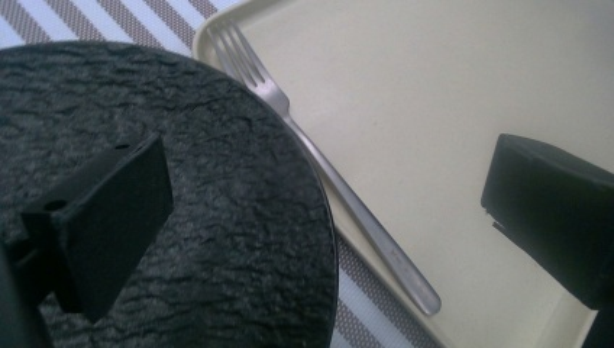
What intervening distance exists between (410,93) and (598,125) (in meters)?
0.160

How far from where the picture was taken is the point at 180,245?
0.467ft

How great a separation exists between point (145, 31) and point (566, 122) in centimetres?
30.1

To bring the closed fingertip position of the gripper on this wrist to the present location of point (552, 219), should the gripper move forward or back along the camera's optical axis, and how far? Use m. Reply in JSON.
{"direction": "back", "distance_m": 0.038}

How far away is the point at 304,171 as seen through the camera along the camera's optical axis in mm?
154

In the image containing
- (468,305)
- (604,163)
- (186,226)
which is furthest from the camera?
(604,163)

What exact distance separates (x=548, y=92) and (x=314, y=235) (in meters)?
0.228

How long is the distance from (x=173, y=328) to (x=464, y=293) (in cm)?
14.7

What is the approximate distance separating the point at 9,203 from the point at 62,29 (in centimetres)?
10.4

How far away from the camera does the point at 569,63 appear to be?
0.855 feet

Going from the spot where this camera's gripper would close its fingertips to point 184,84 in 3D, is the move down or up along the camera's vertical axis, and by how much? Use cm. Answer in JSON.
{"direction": "up", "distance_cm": 4.1}

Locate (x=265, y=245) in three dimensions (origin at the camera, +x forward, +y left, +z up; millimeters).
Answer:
(144, 19, -33)

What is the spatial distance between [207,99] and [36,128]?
0.254 ft

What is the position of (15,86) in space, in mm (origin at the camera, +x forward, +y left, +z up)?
(143, 134, 40)

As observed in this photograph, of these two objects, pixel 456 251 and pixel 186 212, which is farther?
pixel 456 251

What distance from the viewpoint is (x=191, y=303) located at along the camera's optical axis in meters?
0.134

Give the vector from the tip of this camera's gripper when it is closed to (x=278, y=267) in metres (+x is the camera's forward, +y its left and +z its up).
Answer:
(0.032, 0.017, -0.046)

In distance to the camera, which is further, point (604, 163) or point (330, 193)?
point (604, 163)

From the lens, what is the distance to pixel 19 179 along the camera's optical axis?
5.43 inches

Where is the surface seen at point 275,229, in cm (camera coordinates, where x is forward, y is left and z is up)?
(14.6, 1.5, -2.6)

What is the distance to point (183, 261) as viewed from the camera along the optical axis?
0.140 m

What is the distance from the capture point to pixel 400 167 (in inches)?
7.52

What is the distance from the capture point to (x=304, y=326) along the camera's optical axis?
5.14 inches

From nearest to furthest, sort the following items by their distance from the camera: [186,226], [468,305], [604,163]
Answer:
[186,226] → [468,305] → [604,163]

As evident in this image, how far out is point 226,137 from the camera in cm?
15.8

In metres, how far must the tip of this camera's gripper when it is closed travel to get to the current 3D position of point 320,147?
0.077

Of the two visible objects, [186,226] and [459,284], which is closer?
[186,226]
